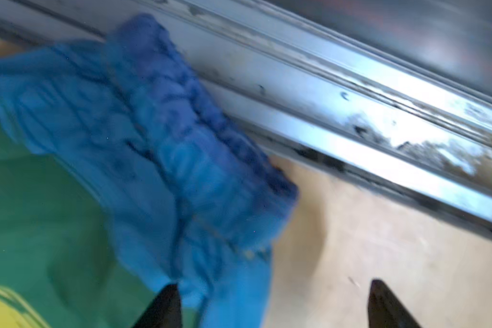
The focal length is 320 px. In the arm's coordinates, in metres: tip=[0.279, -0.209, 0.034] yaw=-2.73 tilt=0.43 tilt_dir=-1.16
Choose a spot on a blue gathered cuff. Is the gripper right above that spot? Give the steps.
Blue gathered cuff: pixel (199, 155)
Where the gripper would land: (262, 268)
Gap right in the picture: about -0.022 m
Gap up in the picture: about 0.038 m
Picture right, in the arm's axes = (cos(yaw), sin(yaw)) = (cos(-2.73), sin(-2.73)) = (-0.916, -0.400)
Picture up, in the arm's axes = (-sin(yaw), cos(yaw)) = (0.400, -0.916)
Move = gap right * picture right + gap up * picture up = -0.022 * (-0.916, -0.400) + 0.038 * (0.400, -0.916) = (0.035, -0.026) m
Target = tip + move = (0.279, -0.209) + (0.035, -0.026) = (0.314, -0.235) m
Distance to move = sqrt(0.035^2 + (-0.026)^2) = 0.044 m
Lined up (within 0.02 m)? 0.044 >= 0.02, so no
